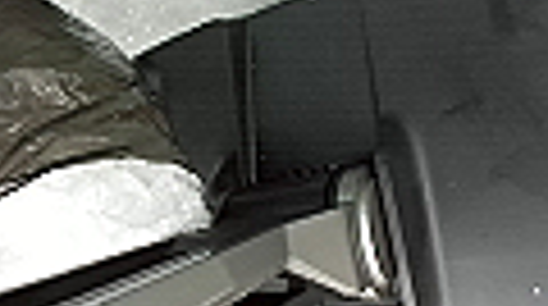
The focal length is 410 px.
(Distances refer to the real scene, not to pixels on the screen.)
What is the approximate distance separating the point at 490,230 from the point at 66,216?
34.3cm

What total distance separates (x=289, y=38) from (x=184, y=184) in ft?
0.870

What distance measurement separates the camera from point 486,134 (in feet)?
1.179

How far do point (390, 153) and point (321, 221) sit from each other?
0.109m

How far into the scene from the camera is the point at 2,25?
13.99 inches

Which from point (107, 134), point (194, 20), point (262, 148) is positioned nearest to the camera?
point (107, 134)

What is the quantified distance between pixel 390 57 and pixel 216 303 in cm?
29.1

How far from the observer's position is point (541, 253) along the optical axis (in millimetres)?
339

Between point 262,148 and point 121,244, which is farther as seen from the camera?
point 262,148

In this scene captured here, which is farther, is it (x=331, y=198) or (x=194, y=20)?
(x=194, y=20)

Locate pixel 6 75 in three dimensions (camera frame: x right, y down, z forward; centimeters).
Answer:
(-20.3, -6.0, 33.3)

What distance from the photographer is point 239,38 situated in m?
0.550

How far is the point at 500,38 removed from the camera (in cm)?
35.7

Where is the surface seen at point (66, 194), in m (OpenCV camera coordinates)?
(-0.141, 0.028, 0.296)

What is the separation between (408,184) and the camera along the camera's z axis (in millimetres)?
374

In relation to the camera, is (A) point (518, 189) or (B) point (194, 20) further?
(B) point (194, 20)

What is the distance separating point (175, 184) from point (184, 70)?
0.290m

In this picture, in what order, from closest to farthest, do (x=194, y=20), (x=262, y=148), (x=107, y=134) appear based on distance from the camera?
(x=107, y=134) → (x=262, y=148) → (x=194, y=20)

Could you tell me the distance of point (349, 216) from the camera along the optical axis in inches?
13.42

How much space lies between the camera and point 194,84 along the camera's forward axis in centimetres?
56.5

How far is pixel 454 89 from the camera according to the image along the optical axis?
373 millimetres

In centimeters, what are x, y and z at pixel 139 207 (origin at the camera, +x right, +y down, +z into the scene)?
(-9.7, 4.0, 31.0)

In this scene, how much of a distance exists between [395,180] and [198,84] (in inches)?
12.10
